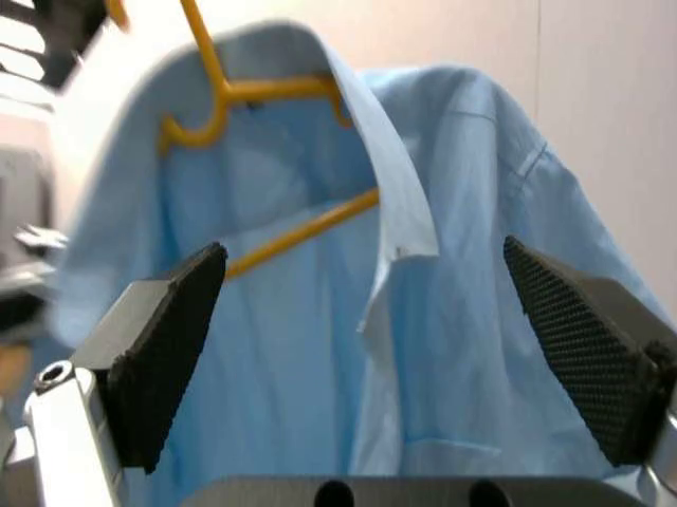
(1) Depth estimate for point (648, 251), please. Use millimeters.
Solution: 500 millimeters
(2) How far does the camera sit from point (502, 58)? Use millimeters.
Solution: 657 millimeters
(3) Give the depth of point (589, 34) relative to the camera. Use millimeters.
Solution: 562 millimeters
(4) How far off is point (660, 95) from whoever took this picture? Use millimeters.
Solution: 501 millimeters
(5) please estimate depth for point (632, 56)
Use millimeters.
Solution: 525 millimeters
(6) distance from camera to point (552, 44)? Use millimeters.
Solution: 600 millimeters
